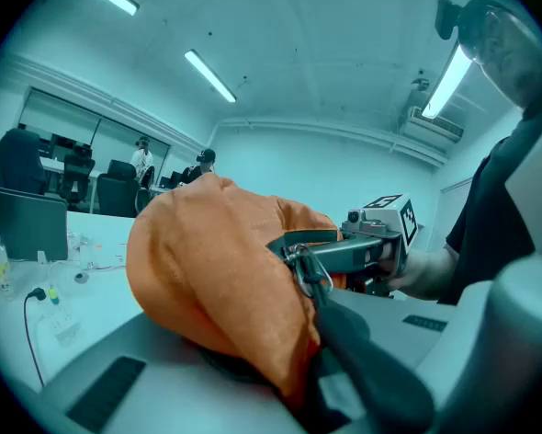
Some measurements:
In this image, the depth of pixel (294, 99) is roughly 2063 mm.
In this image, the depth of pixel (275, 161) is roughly 2484 mm.
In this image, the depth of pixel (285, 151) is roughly 2439 mm.
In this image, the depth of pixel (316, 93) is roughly 1789 mm.
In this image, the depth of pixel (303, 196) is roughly 2246 mm.
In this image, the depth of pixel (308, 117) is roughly 2201 mm.
